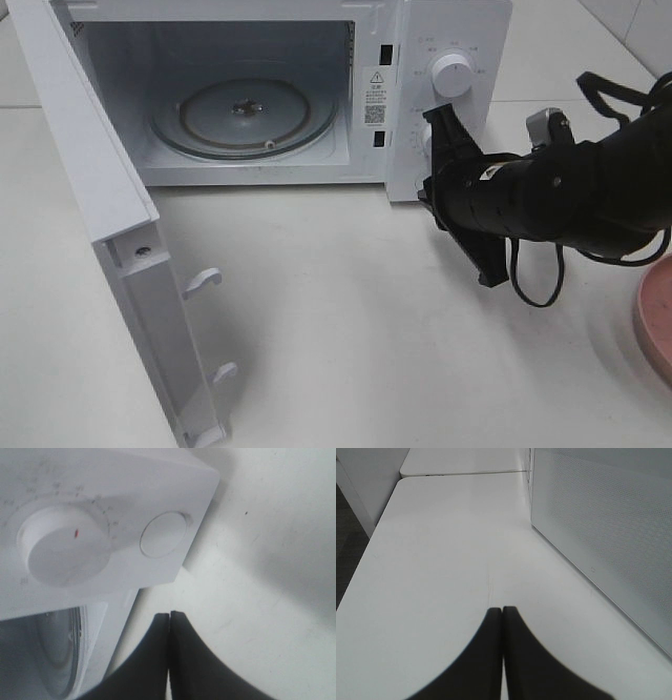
Which one is more in the foreground, the spot at (100, 532) or the round button at (163, 534)? Answer in a sentence.
The spot at (100, 532) is closer.
How far does the camera sit from the spot at (290, 500)? Roughly is fine. Tell me briefly.
0.15 meters from the camera.
Guess how far the spot at (261, 556) is from the lens. Roughly is fine. Tell me briefly.
About 0.17 meters from the camera.
Which has the larger distance to the camera, the spot at (28, 576) or the spot at (198, 460)? Answer in a sentence.
The more distant is the spot at (198, 460).
How far from the camera would you say the spot at (141, 485) is? Roughly is fine. Tell me briefly.
Depth: 0.13 meters.
